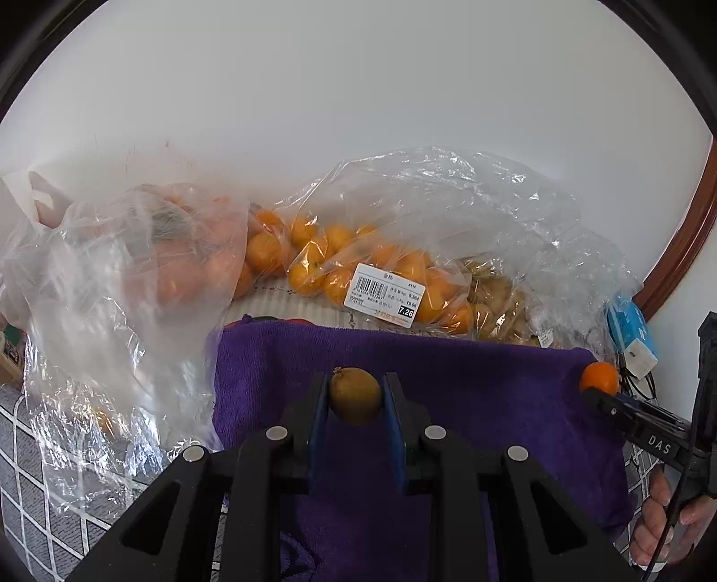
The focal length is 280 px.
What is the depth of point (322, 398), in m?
0.100
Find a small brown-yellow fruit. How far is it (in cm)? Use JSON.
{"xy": [355, 394], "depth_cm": 10.7}
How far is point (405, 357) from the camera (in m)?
0.179
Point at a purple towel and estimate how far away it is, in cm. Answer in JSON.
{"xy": [471, 390], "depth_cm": 19.5}
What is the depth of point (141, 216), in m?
0.141
